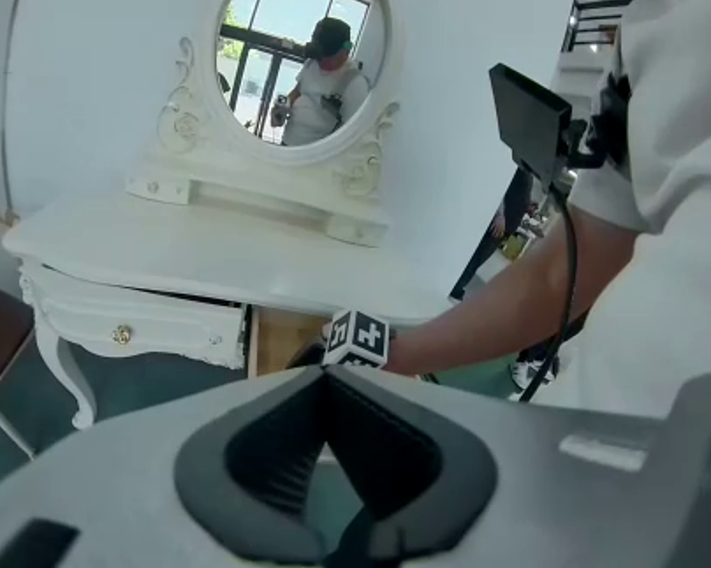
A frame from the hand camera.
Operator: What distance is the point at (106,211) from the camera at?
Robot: Depth: 44.0cm.
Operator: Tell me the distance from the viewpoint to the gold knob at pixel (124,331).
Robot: It's 37.8cm away.
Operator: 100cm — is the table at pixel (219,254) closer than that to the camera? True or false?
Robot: True.
